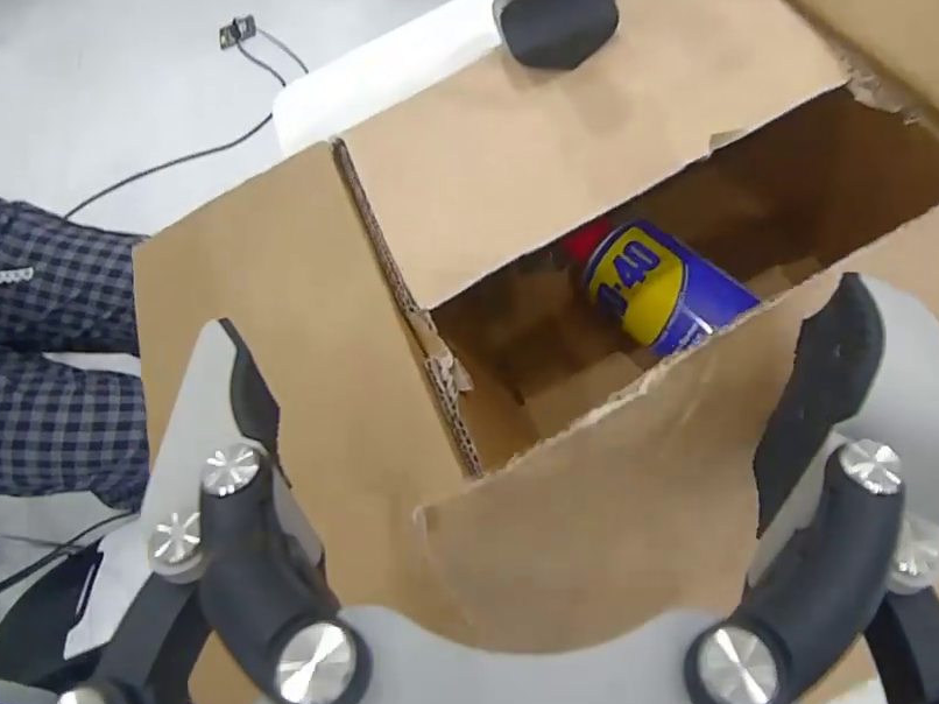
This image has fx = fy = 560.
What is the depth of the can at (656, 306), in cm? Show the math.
Physical span ≈ 6.1 cm
Edge pixels: (633, 339), (695, 252)
Span in the image = sqrt((695 - 633)^2 + (339 - 252)^2) = 107 px
Depth = focal length * physical span / span in the image = 560 * 6.1 / 107 = 31.9 cm
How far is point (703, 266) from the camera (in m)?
0.31
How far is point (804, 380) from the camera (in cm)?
9.7
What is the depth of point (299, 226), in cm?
27.6
